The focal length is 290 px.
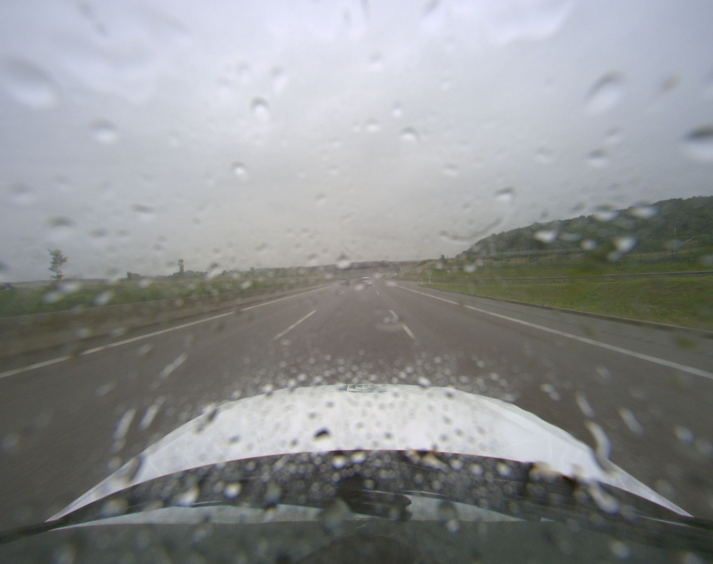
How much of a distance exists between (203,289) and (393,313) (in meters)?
9.24

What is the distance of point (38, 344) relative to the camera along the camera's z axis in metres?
6.39

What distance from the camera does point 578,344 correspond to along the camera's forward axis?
6202 millimetres

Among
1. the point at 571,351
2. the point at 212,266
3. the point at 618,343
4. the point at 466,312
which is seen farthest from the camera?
the point at 212,266

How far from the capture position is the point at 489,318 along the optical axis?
33.6 feet

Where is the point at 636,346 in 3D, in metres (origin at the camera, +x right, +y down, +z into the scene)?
(5.75, 1.30, 5.88)

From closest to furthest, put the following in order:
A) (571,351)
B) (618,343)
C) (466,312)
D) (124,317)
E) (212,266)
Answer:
(571,351) → (618,343) → (124,317) → (466,312) → (212,266)

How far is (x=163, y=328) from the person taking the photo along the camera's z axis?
30.4ft

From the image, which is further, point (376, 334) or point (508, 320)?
point (508, 320)

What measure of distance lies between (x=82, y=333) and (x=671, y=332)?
1482 centimetres

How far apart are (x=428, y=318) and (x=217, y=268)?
59.4 metres

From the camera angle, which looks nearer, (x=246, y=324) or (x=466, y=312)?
(x=246, y=324)

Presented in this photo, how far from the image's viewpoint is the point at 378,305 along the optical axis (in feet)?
50.2

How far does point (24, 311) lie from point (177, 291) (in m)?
5.18

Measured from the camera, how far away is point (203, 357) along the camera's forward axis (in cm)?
563

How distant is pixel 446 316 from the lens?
1070 centimetres

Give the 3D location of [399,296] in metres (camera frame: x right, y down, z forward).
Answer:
(3.24, 1.07, 21.52)

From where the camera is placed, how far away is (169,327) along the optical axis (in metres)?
9.30

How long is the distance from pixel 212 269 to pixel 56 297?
5699 cm

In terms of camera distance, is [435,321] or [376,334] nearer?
[376,334]

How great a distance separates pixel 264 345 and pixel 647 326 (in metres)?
10.9

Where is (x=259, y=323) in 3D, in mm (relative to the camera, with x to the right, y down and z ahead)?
(-3298, 1379, 9804)

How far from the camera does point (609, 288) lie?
1413cm
